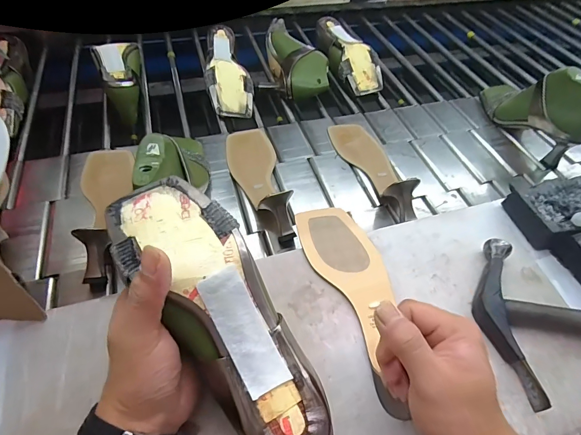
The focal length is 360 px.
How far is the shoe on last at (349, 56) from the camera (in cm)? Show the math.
Edges: (317, 22), (381, 90)
Real size ≈ 20.0 cm
Size in pixels = √((381 − 317)² + (90 − 22)²) = 93 px
Distance = focal length × real size / size in pixels = 360 × 20.0 / 93 = 77.4 cm
